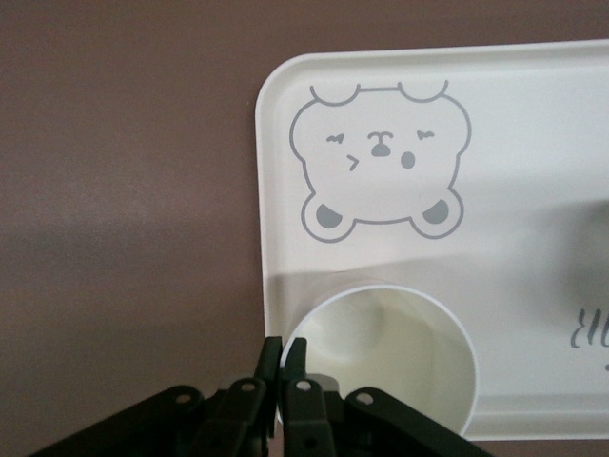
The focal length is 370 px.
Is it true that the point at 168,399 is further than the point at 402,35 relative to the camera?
No

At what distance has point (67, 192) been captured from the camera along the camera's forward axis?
223 millimetres

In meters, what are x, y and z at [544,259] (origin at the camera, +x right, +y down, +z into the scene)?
(0.139, 0.016, 0.214)

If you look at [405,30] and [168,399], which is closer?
[168,399]

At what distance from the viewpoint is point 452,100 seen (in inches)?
8.24

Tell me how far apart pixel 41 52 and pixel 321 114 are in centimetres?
17.1

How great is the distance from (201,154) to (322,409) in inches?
6.46

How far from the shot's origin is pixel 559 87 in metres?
0.207

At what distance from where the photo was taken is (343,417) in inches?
4.34

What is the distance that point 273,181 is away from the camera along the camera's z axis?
0.705 feet

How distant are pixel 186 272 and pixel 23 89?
0.483 ft

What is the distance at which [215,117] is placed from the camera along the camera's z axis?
0.712ft

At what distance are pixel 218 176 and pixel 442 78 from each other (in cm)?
14.1

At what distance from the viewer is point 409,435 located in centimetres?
9.3

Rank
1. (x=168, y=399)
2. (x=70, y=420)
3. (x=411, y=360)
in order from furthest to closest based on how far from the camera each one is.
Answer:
(x=70, y=420) > (x=411, y=360) > (x=168, y=399)

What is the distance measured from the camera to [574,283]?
0.214 meters

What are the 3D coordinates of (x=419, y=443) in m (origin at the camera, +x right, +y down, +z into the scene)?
(0.028, 0.052, 0.091)

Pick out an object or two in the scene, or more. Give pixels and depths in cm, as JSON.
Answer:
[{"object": "bear drawing", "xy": [379, 156], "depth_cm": 21.3}]
